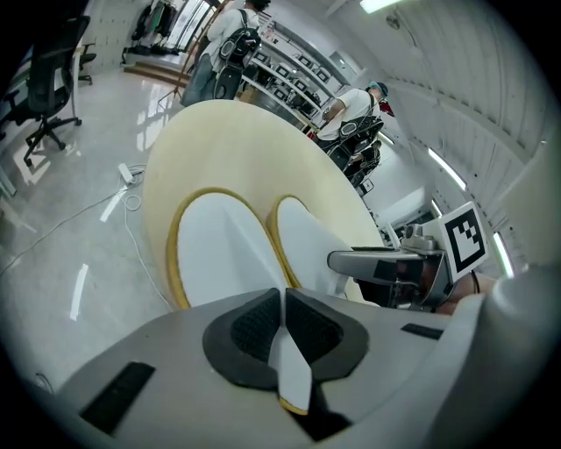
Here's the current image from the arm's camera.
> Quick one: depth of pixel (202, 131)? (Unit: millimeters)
196 mm.
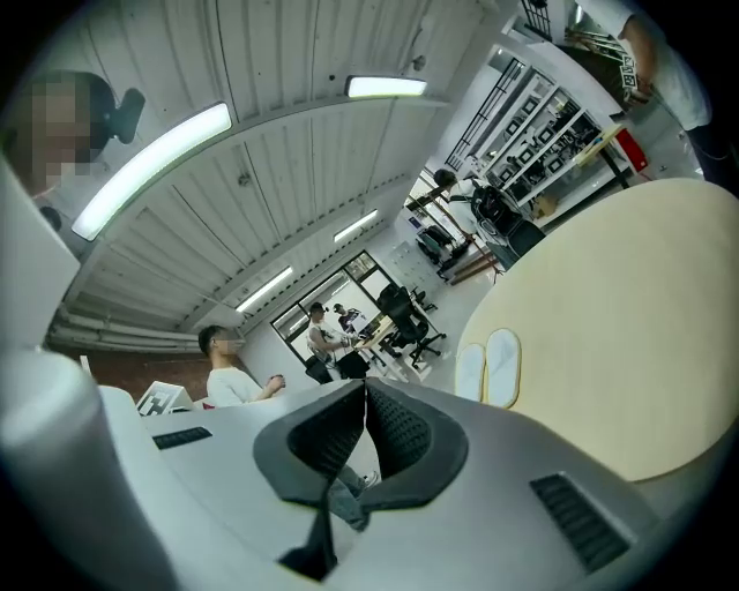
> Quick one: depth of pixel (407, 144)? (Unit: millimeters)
2883 mm.
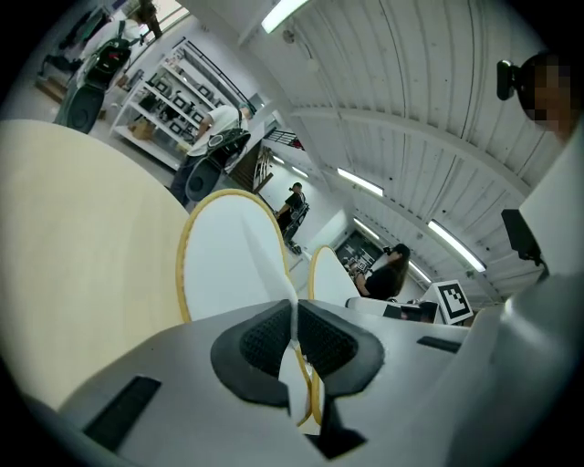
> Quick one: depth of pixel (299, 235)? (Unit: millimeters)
5344 mm.
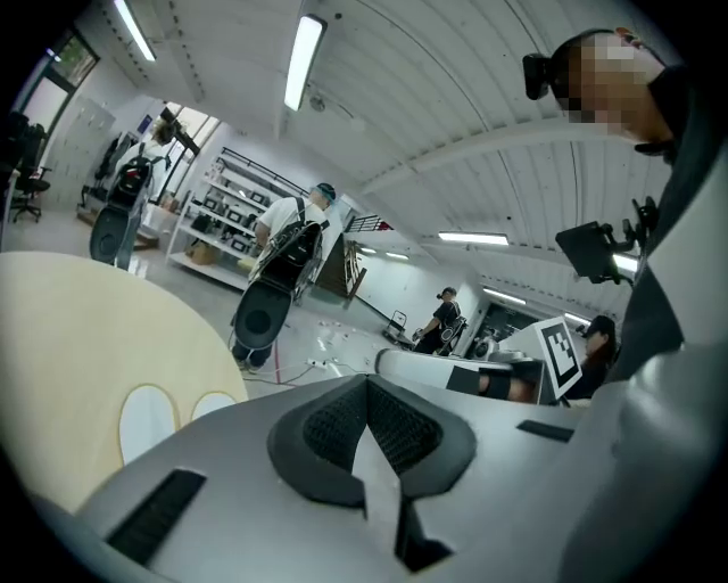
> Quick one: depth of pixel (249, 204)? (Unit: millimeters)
2272 mm.
